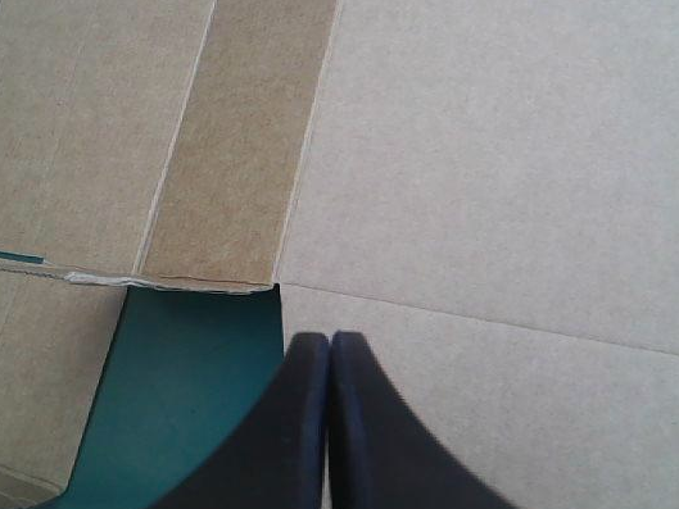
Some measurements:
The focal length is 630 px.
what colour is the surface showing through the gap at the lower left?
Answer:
it's a dark teal green.
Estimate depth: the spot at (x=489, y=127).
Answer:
About 28.3 cm.
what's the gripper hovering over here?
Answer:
flat panels with folds and a gap
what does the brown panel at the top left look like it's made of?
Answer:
cardboard
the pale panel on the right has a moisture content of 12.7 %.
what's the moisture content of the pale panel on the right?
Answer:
its moisture content is 12.7 %.
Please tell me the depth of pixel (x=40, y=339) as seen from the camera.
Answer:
About 32.4 cm.
